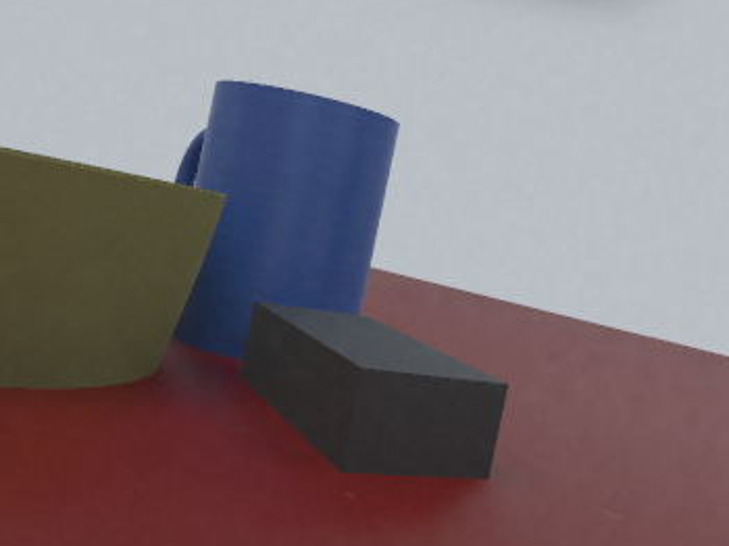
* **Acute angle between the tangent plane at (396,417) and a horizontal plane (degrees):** 90 deg
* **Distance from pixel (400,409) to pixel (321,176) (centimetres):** 14 centimeters
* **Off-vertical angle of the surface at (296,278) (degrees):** 0 deg
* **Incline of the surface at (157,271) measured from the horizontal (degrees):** 80 deg
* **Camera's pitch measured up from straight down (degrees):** 86 deg
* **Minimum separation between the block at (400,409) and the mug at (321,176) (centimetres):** 2 centimeters
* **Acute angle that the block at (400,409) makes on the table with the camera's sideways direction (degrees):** 66 deg
